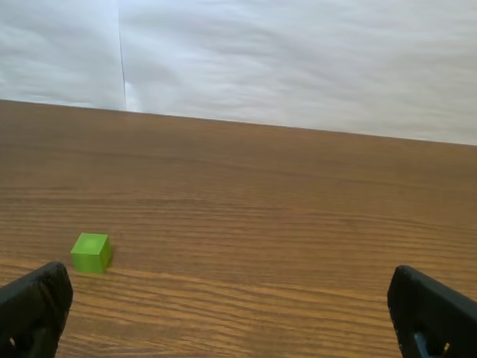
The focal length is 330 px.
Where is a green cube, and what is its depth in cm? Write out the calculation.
Position in the image: (91, 252)
Endpoints: (71, 252), (111, 254)
Size in pixels = √((111 − 71)² + (254 − 252)²) = 40 px
Physical size ≈ 3.6 cm
Depth = focal length × physical size / size in pixels = 330 × 3.6 / 40 = 29.7 cm
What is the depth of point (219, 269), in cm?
32.1
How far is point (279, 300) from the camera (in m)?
0.30
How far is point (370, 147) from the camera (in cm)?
58.9
